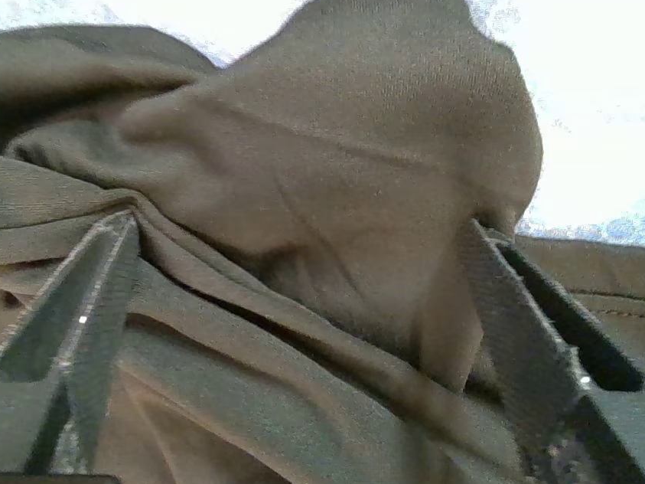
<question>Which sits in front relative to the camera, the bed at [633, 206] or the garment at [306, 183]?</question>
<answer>The garment.</answer>
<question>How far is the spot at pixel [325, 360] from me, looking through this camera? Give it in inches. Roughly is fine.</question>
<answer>4 in.</answer>
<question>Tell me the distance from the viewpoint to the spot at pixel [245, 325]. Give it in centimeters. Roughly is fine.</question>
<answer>11 cm.</answer>
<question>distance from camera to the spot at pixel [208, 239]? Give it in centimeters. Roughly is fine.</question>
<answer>11 cm.</answer>
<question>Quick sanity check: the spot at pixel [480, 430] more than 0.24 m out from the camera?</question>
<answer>No.</answer>
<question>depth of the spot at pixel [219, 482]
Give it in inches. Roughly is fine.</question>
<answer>5 in.</answer>
